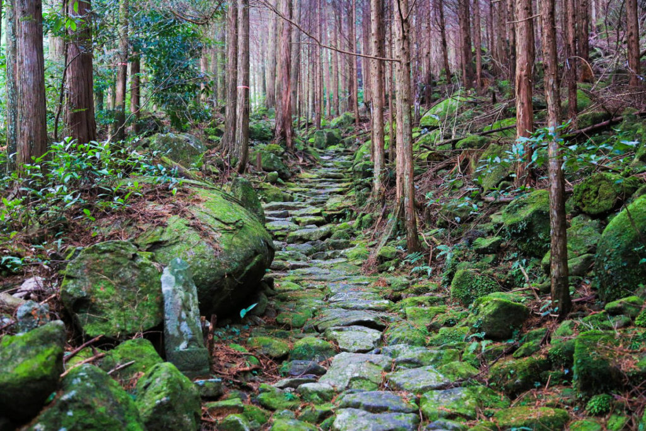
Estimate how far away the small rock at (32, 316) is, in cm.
280.3
